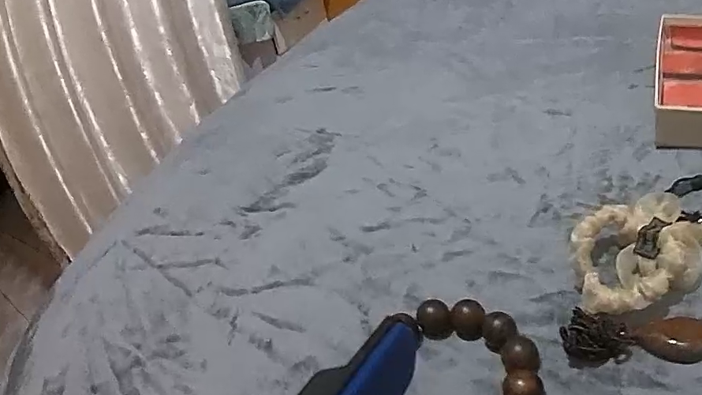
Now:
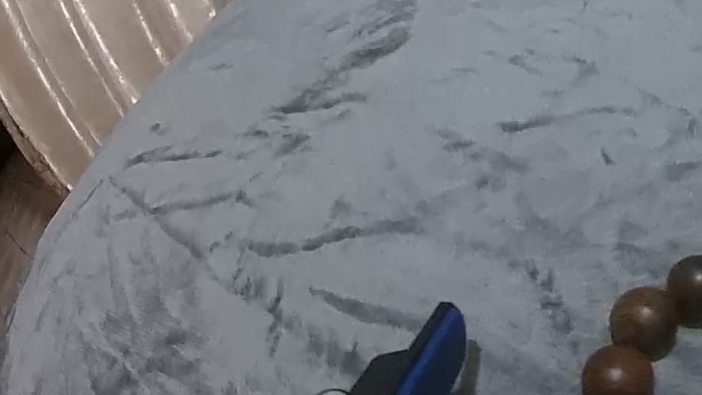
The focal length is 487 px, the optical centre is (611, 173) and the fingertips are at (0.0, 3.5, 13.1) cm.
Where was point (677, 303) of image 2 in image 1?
[420, 324]
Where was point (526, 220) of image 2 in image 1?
[364, 279]
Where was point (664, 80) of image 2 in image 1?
[462, 200]
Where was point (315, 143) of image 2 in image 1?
[263, 232]
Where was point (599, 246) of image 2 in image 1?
[396, 294]
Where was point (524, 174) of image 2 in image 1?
[368, 256]
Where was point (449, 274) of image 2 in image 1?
[321, 305]
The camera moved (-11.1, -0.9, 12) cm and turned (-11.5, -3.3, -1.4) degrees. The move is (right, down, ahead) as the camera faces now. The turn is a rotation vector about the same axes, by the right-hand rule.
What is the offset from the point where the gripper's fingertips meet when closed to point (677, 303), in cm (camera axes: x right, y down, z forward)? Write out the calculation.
Same point in image 1: (420, 324)
Lens distortion: too large to triangulate
Depth ≈ 13.8 cm
Right of the camera = (x − centre x) × depth / focal length = (677 − 611) × 13.8 / 487 = 1.9 cm
Down from the camera = (y − centre y) × depth / focal length = (303 − 173) × 13.8 / 487 = 3.7 cm
From the fingertips = (right, down, depth) − fingertips = (1.9, 3.7, 13.8) − (0.0, 3.5, 13.1) = (1.9, 0.2, 0.7) cm
Between the fingers? maybe
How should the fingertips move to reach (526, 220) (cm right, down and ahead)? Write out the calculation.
Same point in image 1: (364, 279)
Lens distortion: too large to triangulate
Depth ≈ 17.0 cm
Right of the camera = (x − centre x) × depth / focal length = (526 − 611) × 17.0 / 487 = -3.0 cm
Down from the camera = (y − centre y) × depth / focal length = (220 − 173) × 17.0 / 487 = 1.6 cm
From the fingertips = (right, down, depth) − fingertips = (-3.0, 1.6, 17.0) − (0.0, 3.5, 13.1) = (-3.0, -1.9, 3.9) cm
Between the fingers? no
